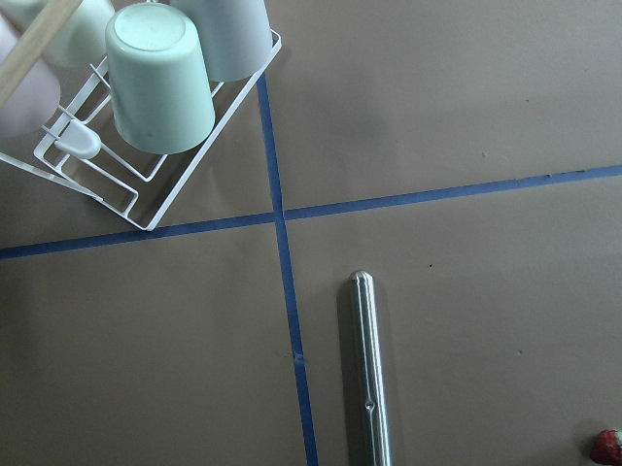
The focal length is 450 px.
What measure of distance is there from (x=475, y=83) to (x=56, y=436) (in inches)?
20.28

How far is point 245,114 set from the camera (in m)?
0.439

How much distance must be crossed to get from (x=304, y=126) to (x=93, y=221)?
8.63 inches

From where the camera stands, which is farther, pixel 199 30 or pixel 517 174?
pixel 517 174

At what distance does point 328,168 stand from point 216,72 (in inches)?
5.49

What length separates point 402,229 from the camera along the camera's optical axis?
1.413 ft

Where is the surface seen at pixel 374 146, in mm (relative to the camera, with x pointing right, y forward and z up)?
(61, 438, 87)

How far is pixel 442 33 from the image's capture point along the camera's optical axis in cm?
45.1

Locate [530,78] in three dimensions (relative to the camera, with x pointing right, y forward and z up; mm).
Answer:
(217, 448, 157)

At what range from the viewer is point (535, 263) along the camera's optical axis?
42.9 cm

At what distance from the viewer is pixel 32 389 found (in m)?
0.409

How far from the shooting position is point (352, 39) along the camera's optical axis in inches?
17.65

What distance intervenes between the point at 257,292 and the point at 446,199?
0.660ft

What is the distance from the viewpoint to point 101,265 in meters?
0.421

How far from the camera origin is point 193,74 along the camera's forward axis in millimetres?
303

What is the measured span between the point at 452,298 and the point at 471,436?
0.414 ft

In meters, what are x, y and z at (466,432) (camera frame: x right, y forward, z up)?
(0.142, 0.413, -0.180)

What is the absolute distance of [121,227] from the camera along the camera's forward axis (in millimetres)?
425

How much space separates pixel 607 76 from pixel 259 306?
1.354 feet

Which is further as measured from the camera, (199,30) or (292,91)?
(292,91)
